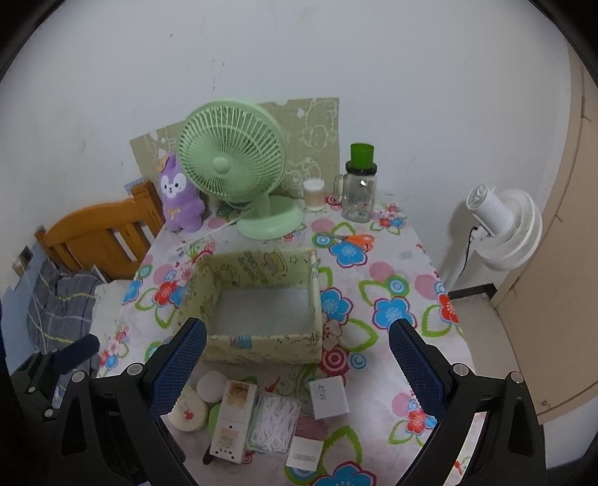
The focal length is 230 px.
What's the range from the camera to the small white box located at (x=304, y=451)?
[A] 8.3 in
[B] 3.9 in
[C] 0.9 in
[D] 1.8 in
A
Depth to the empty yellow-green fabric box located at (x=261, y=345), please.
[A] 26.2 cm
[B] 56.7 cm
A
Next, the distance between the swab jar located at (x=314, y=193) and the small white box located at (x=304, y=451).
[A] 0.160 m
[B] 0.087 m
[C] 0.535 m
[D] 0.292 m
C
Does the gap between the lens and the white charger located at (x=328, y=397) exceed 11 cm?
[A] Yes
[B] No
A
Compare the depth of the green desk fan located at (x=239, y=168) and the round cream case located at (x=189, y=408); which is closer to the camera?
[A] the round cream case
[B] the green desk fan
A
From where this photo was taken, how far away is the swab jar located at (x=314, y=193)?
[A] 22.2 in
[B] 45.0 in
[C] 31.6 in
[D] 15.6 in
A
